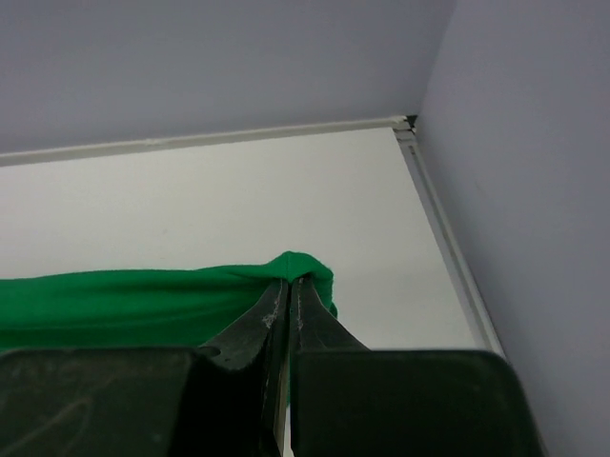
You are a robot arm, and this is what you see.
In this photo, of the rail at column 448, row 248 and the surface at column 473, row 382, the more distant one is the rail at column 448, row 248.
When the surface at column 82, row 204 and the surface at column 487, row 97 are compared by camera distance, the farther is the surface at column 82, row 204.
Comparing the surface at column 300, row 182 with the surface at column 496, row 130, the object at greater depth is the surface at column 300, row 182.
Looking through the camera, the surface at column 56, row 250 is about sixty-one centimetres away.
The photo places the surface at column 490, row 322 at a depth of fifty-nine centimetres.
